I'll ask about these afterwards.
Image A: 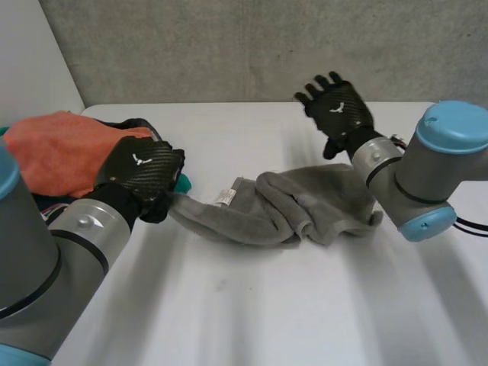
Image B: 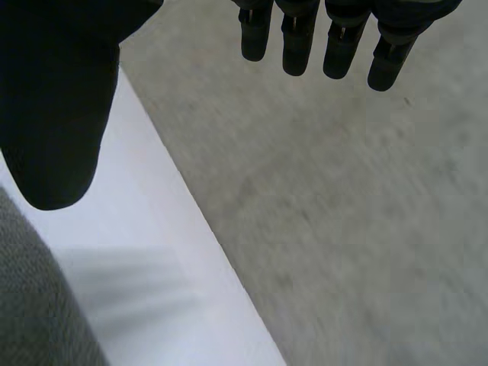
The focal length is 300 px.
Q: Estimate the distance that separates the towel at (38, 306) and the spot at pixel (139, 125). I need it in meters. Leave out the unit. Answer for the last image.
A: 0.463
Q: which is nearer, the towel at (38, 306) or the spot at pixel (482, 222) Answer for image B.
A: towel at (38, 306)
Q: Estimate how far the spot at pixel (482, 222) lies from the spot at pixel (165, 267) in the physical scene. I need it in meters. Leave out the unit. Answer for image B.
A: 0.459
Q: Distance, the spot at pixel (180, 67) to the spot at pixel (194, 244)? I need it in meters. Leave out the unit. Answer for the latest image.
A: 0.433
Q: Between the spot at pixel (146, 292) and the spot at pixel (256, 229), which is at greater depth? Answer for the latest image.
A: spot at pixel (256, 229)
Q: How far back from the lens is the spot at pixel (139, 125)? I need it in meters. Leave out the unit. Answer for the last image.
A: 0.618
